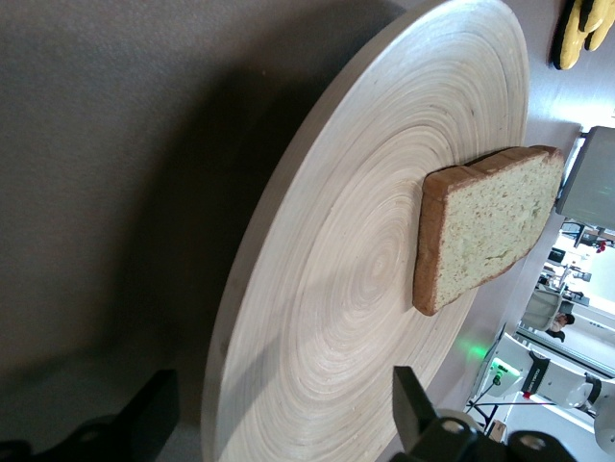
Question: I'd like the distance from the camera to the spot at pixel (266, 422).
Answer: 0.171 metres

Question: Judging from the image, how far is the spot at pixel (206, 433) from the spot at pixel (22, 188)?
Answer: 0.090 metres

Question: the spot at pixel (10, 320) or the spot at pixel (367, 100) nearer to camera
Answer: the spot at pixel (10, 320)

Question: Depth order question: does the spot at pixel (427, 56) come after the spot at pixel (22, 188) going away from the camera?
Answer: yes

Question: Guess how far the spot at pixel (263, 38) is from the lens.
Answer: 0.130 metres

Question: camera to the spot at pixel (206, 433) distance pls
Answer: 0.121 metres

